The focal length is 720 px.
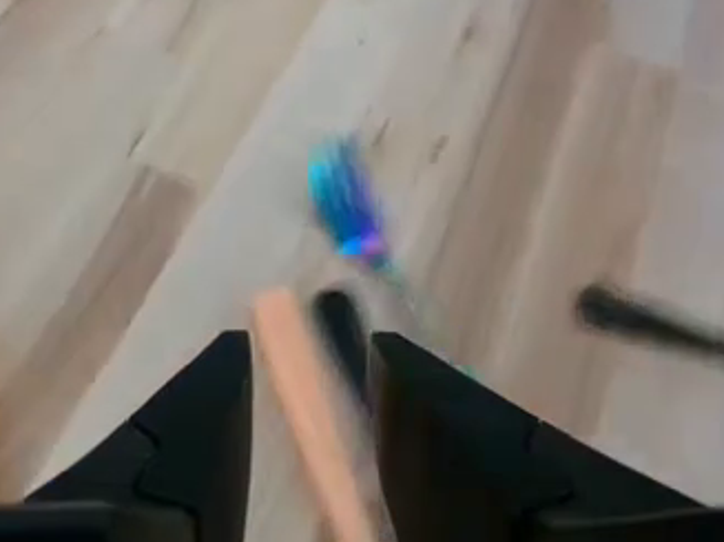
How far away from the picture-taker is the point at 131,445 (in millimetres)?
67

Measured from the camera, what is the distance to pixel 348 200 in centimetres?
29.8

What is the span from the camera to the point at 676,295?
325 mm

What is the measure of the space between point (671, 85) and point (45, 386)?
32.9 centimetres

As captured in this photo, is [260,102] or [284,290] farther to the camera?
[260,102]

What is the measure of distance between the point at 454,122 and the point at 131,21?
160 mm

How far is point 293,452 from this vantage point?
25.6 cm

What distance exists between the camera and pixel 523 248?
318 mm

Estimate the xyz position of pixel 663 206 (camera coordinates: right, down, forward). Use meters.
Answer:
(0.132, -0.029, 0.345)

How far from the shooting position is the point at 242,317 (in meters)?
0.273

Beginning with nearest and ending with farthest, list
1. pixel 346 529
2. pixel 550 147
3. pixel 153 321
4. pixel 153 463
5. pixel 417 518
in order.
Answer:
pixel 153 463 → pixel 417 518 → pixel 346 529 → pixel 153 321 → pixel 550 147

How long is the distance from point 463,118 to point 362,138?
5.2cm

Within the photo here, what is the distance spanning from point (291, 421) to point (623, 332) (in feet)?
0.467

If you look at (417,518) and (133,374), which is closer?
(417,518)

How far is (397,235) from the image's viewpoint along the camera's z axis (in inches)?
12.06

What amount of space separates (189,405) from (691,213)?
31.9 centimetres

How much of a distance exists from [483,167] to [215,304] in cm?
13.9

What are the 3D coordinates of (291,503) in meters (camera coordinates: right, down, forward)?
(-0.025, 0.080, 0.248)

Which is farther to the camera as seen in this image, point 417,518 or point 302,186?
point 302,186

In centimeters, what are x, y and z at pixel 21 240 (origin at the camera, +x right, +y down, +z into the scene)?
(-13.4, -1.2, 26.5)

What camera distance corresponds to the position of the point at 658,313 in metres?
0.318

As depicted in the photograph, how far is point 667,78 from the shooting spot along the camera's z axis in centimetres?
38.5

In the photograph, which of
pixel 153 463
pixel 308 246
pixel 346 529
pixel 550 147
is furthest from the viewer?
pixel 550 147
